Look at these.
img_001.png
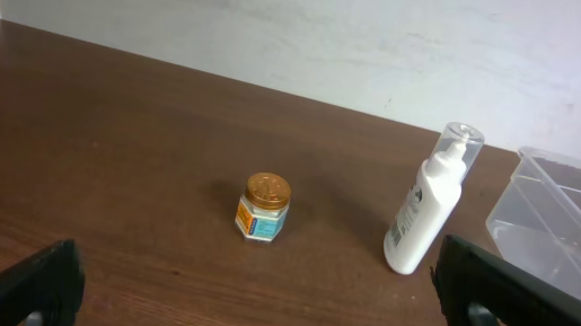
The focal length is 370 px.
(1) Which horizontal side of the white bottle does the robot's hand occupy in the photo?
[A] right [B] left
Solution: B
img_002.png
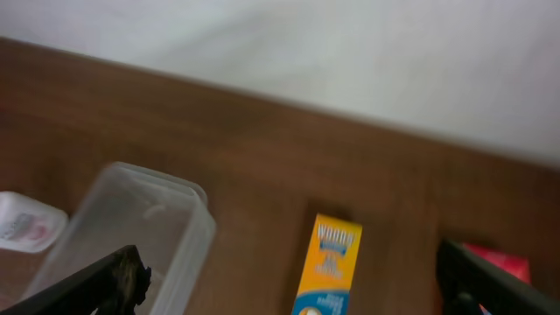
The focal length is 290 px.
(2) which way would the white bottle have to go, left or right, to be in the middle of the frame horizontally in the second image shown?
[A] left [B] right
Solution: B
